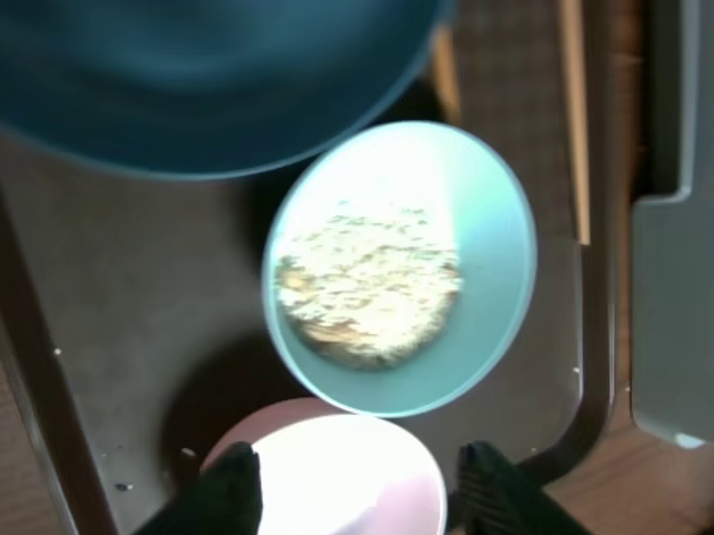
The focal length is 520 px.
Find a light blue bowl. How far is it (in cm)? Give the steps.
Pixel: (423, 155)
Endpoints: (399, 124), (399, 415)
Size in pixels = 415 − 124 = 291 px
Physical size ≈ 11.8 cm
Distance = focal length × physical size / size in pixels = 520 × 11.8 / 291 = 21.1 cm
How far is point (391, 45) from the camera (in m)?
0.193
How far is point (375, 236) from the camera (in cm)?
23.3
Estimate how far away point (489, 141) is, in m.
0.263
